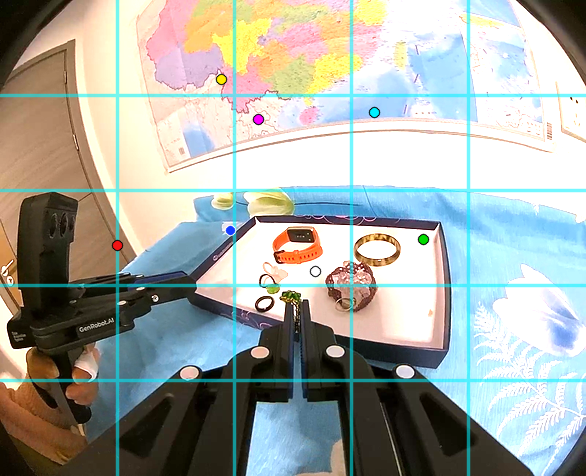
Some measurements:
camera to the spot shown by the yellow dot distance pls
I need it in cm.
approximately 34.2 cm

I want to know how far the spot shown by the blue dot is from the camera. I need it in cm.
approximately 43.3 cm

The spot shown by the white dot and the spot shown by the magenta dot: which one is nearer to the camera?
the spot shown by the white dot

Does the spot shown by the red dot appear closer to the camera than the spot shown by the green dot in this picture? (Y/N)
N

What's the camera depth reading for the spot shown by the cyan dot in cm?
approximately 27.8 cm

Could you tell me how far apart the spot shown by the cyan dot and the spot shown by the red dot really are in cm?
approximately 141.2 cm

